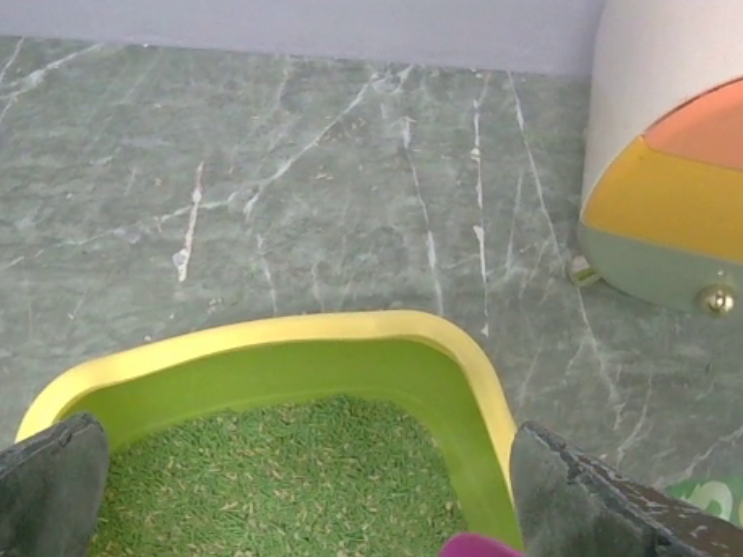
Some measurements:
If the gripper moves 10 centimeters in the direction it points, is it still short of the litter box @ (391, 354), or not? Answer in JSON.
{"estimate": true}
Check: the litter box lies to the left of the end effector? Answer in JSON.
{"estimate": false}
